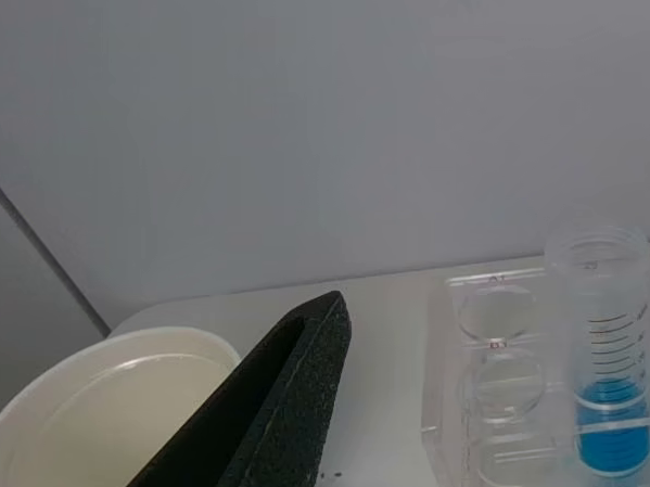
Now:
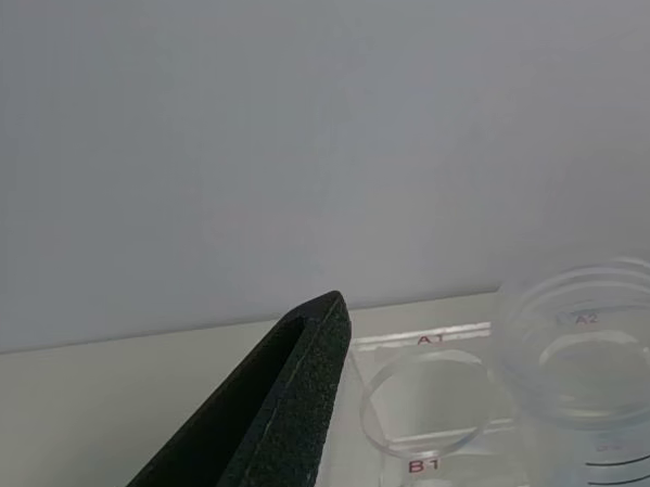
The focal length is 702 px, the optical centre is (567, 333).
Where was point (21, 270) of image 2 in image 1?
[188, 239]
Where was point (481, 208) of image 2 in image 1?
[518, 196]
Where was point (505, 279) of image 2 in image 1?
[534, 247]
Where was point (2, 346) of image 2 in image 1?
[166, 296]
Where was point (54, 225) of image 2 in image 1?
[216, 207]
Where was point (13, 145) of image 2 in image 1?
[198, 152]
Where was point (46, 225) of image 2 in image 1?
[210, 207]
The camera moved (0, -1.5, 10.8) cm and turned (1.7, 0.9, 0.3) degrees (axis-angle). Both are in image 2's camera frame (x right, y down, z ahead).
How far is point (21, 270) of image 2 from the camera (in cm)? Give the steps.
Same point in image 1: (188, 239)
Lens distortion: too large to triangulate
Estimated depth ≈ 27.4 cm
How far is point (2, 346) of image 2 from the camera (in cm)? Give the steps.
Same point in image 1: (166, 296)
Lens distortion: too large to triangulate
Estimated depth ≈ 29.8 cm
